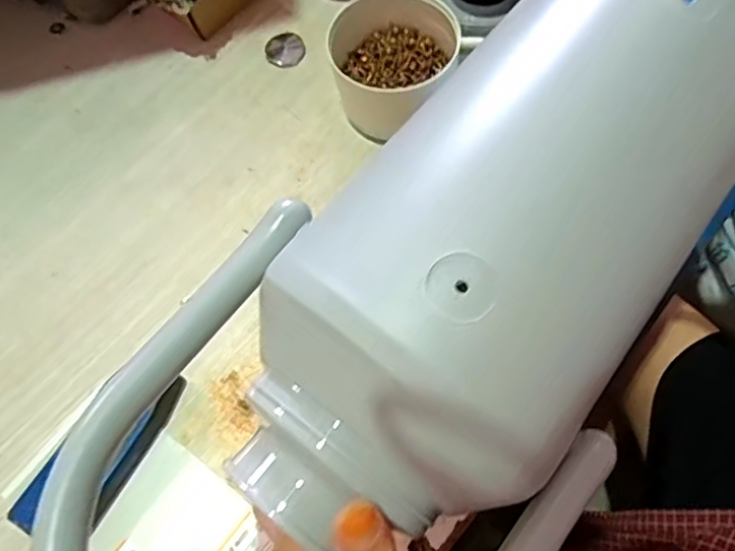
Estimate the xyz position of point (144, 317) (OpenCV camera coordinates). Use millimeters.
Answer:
(-182, 35, 501)

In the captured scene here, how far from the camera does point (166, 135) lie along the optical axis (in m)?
0.576

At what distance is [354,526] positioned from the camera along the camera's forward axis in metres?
0.213

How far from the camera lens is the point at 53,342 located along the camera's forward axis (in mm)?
509

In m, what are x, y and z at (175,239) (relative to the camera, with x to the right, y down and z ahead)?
(-0.168, -0.032, 0.534)

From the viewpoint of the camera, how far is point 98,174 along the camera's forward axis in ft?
1.878

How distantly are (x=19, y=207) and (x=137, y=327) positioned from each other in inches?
7.21

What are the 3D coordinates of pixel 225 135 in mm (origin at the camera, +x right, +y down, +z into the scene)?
(-133, -131, 568)

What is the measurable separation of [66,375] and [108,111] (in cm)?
26.1

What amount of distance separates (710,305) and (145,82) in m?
0.672

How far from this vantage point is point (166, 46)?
613 millimetres

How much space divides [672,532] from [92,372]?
0.531 meters

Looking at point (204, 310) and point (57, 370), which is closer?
point (204, 310)

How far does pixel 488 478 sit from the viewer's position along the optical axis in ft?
0.724

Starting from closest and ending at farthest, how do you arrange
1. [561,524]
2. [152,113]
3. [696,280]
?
[561,524] → [152,113] → [696,280]

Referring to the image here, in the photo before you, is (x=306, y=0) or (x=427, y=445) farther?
(x=306, y=0)

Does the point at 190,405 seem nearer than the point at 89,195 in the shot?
Yes

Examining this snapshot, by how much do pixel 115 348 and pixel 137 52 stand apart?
0.314 metres

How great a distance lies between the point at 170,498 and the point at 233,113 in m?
0.343

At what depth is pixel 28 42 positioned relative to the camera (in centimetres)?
63.2

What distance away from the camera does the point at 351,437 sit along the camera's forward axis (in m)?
0.221

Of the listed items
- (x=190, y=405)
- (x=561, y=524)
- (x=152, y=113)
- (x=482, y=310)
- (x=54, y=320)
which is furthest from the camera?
(x=152, y=113)

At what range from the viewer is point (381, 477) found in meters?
0.222
